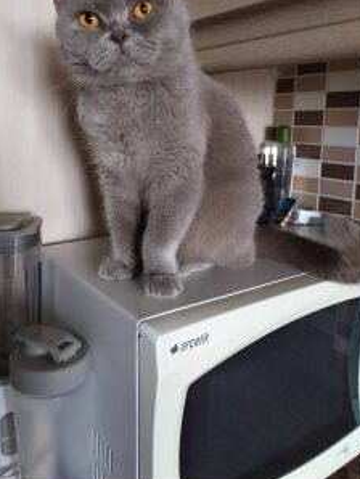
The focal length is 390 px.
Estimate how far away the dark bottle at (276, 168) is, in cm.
100.8
